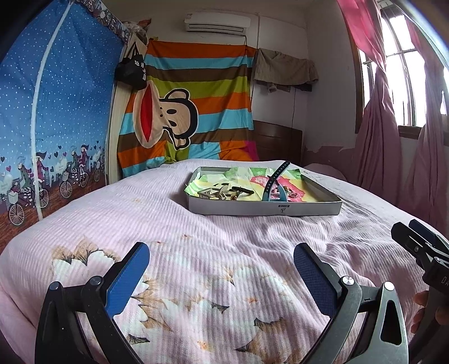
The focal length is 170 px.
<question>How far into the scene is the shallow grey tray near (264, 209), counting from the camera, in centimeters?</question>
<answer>approx. 31.8cm</answer>
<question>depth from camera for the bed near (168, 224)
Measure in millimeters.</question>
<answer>approx. 241mm</answer>
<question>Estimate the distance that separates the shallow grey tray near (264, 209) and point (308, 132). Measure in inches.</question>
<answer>approx. 75.2in</answer>
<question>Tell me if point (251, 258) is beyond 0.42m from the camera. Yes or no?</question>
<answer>no</answer>
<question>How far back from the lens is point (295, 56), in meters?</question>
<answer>approx. 1.510m</answer>
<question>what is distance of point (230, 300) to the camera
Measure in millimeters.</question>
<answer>approx. 141mm</answer>
